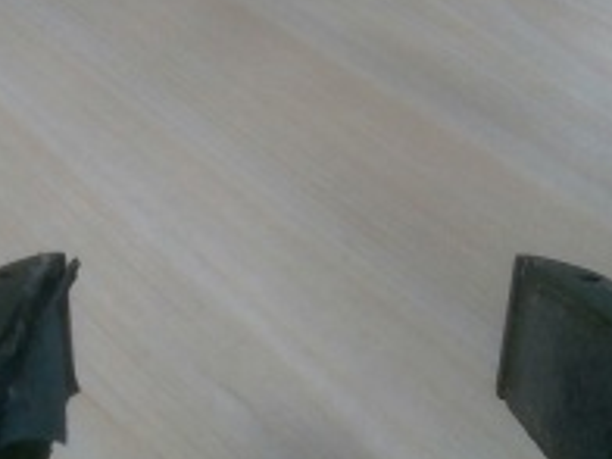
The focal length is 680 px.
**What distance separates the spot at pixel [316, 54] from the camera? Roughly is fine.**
The camera is 8 inches from the spot at pixel [316, 54].

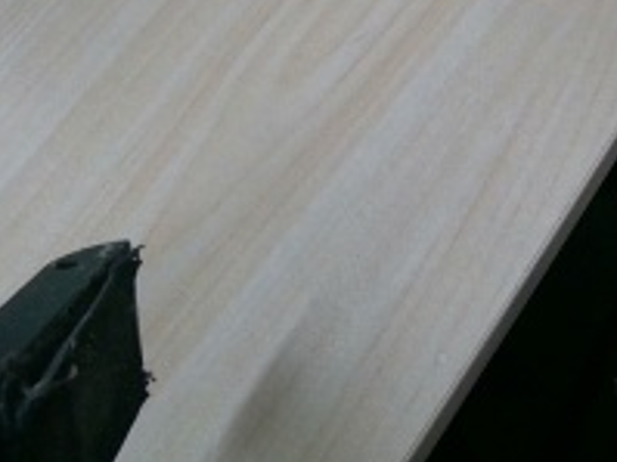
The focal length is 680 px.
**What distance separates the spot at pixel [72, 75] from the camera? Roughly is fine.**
The camera is 6 inches from the spot at pixel [72, 75].

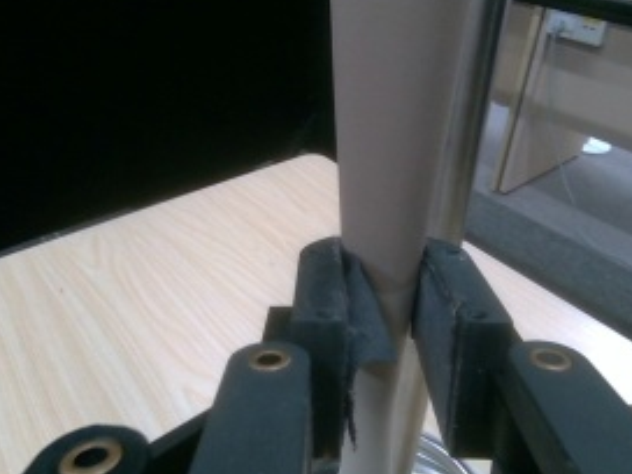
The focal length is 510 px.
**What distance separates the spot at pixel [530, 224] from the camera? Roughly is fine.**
The camera is 79 inches from the spot at pixel [530, 224].

